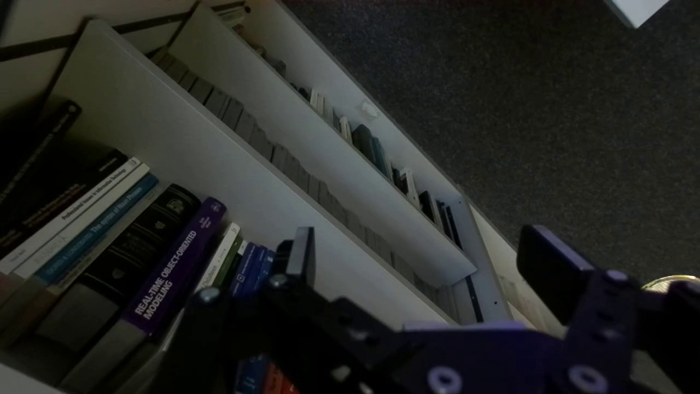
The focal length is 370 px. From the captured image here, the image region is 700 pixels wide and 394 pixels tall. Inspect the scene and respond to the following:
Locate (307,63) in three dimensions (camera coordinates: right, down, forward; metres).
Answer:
(-0.117, -0.422, 1.190)

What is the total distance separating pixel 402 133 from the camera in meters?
1.304

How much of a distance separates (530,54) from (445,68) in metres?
0.268

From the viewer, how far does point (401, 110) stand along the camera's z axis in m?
1.335

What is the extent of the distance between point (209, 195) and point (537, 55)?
1.131 m

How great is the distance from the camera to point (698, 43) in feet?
3.799

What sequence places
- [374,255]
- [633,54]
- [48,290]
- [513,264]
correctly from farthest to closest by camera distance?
[513,264], [633,54], [374,255], [48,290]

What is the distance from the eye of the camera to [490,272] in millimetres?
1044

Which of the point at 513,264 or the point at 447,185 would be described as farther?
the point at 513,264

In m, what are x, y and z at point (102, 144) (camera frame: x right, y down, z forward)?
(-0.367, -0.079, 0.568)

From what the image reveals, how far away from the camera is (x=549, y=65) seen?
122.2 cm

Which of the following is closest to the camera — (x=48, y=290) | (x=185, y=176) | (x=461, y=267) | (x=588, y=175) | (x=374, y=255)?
(x=48, y=290)

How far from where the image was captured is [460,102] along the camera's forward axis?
130.5cm

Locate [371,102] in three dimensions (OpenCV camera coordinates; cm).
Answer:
(9.0, -31.2, 124.3)

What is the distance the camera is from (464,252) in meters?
1.080

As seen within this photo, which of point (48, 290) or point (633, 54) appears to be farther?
point (633, 54)

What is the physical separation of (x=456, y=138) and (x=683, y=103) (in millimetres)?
739

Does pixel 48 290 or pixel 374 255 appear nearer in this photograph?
pixel 48 290

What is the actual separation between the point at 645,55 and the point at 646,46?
2.8cm

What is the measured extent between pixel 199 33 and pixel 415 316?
733mm

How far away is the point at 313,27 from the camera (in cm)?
121.0

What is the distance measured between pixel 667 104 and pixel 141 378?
5.395ft

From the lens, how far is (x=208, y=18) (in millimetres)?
789
